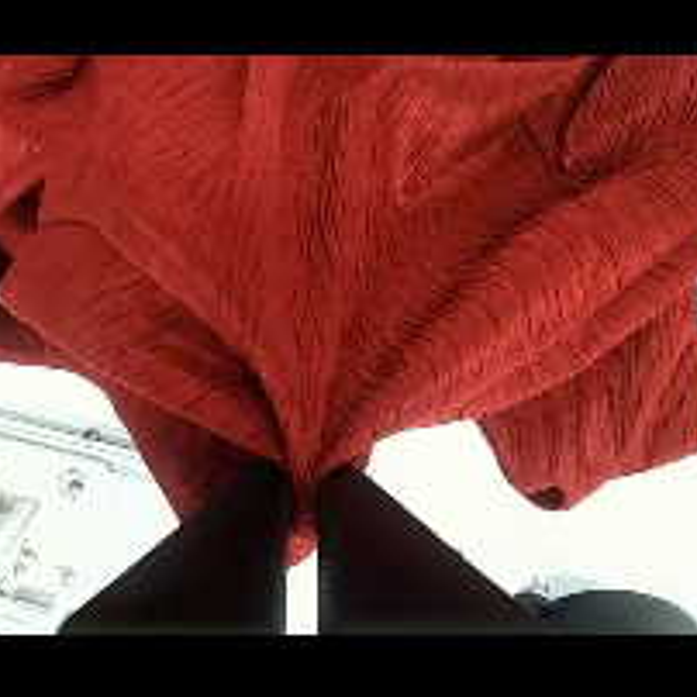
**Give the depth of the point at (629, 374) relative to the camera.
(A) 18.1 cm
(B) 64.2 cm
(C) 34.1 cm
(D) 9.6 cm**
(C) 34.1 cm

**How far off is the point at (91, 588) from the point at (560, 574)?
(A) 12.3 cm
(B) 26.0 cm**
(B) 26.0 cm

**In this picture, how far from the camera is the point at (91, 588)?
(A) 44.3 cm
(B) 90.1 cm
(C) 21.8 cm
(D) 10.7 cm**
(A) 44.3 cm

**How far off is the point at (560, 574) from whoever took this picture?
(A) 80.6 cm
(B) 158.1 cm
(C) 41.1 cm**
(C) 41.1 cm

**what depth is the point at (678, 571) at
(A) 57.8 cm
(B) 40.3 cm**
(B) 40.3 cm

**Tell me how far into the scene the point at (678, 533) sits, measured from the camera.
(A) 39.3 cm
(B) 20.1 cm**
(A) 39.3 cm

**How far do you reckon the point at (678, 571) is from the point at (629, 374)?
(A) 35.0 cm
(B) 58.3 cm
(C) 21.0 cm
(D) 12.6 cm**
(D) 12.6 cm

